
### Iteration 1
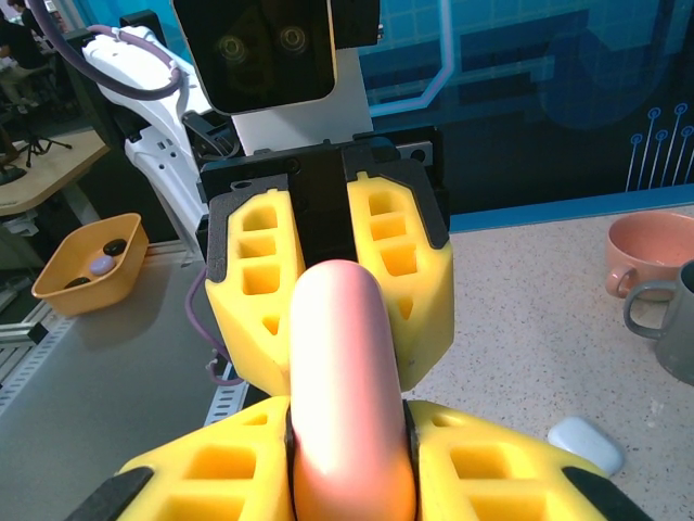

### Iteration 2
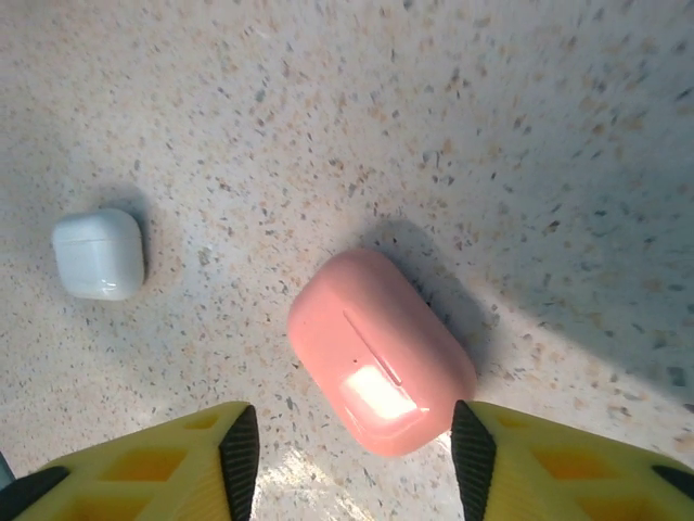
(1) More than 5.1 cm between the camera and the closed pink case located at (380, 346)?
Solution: yes
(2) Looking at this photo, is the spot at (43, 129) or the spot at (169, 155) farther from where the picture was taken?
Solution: the spot at (43, 129)
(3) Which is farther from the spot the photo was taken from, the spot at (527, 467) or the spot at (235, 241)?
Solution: the spot at (235, 241)
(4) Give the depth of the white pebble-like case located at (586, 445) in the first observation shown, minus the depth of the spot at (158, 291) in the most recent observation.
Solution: 18.7 cm
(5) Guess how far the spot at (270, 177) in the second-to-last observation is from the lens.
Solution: 14.6 cm
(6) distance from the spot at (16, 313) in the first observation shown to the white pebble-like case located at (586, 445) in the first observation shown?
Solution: 260.0 cm
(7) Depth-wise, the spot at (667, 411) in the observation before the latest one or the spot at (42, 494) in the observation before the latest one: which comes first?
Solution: the spot at (667, 411) in the observation before the latest one
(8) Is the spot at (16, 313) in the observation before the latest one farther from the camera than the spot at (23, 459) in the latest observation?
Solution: yes
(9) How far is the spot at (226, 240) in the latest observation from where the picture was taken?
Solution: 17.6 cm
